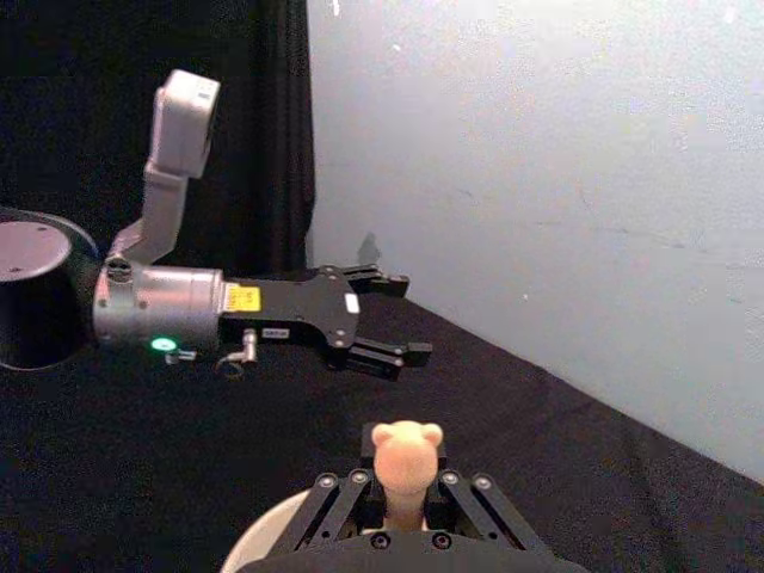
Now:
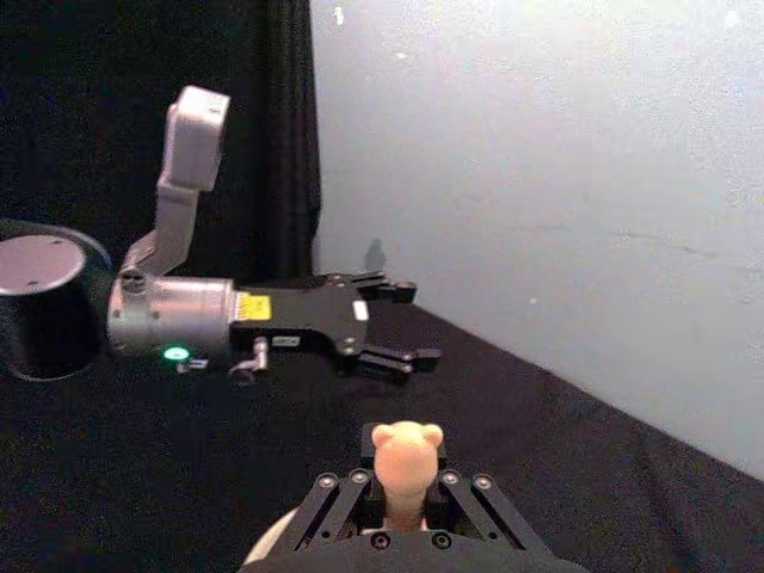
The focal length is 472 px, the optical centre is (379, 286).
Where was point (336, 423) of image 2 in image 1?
[326, 418]
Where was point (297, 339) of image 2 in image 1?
[287, 331]
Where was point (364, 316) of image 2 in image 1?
[356, 309]
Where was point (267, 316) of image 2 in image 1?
[257, 308]
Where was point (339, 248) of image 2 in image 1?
[333, 242]
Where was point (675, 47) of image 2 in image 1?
[674, 42]
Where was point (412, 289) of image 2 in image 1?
[405, 283]
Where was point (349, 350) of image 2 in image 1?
[339, 343]
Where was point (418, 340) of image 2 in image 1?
[409, 334]
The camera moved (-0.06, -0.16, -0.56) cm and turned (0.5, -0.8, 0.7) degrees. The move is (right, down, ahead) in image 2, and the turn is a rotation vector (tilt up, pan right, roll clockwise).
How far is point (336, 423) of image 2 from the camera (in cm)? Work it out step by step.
Match in image 1: (326, 418)
Lens distortion: small
Corrected for the turn = (326, 418) rotated by (-0.5, 0.8, -0.7) degrees = (334, 423)
Parallax in x = 334 - 336 = -2 px, too small to triangulate
Depth ≈ 44.4 cm
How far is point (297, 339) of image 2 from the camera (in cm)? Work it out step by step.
Match in image 1: (287, 331)
Lens distortion: small
Corrected for the turn = (287, 331) rotated by (-0.5, 0.8, -0.7) degrees = (294, 336)
Parallax in x = 294 - 297 = -3 px, too small to triangulate
Depth ≈ 33.6 cm
